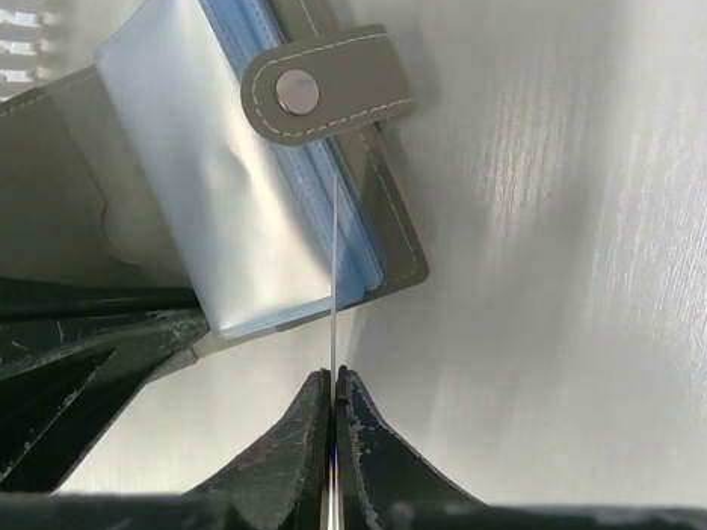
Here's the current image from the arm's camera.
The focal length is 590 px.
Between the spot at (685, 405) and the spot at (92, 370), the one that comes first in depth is the spot at (685, 405).
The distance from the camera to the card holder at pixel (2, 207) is 0.190m.
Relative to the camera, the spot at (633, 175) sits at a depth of 0.141m.
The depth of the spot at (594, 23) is 0.138m.
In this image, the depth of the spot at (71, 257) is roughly 0.201m.
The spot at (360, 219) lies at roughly 0.168m from the camera.
